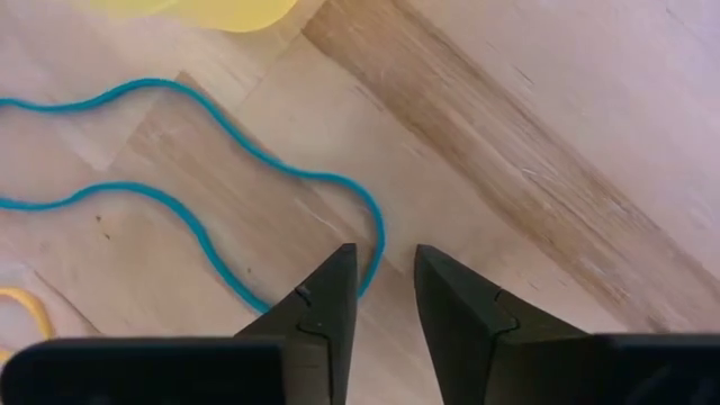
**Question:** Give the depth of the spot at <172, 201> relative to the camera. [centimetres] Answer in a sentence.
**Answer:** From the lens, the spot at <172, 201> is about 10 cm away.

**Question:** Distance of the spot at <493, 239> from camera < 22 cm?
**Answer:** yes

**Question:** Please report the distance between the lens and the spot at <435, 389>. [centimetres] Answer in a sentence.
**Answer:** The estimated depth of the spot at <435, 389> from the camera is 11 cm.

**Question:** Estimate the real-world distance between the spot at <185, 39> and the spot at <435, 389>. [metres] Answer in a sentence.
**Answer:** In the real scene, the spot at <185, 39> and the spot at <435, 389> are separated by 0.12 m, point to point.

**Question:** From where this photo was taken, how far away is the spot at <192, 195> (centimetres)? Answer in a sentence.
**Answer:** In camera coordinates, the spot at <192, 195> has a depth of 10 cm.

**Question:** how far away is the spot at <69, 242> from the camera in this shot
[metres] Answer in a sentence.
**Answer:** The spot at <69, 242> lies at roughly 0.11 m from the camera.

